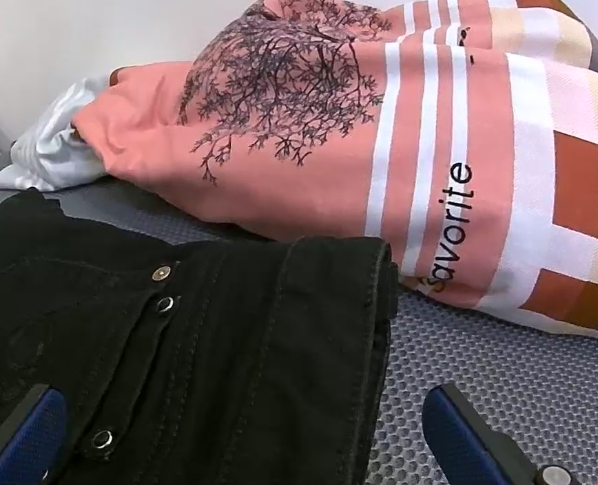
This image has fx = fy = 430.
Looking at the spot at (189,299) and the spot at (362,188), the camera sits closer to the spot at (189,299).
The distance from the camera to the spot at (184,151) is 26.0 centimeters.
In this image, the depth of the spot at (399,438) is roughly 16.6 centimeters.
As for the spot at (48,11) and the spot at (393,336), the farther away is the spot at (48,11).
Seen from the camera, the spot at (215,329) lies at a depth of 15.2 centimeters.
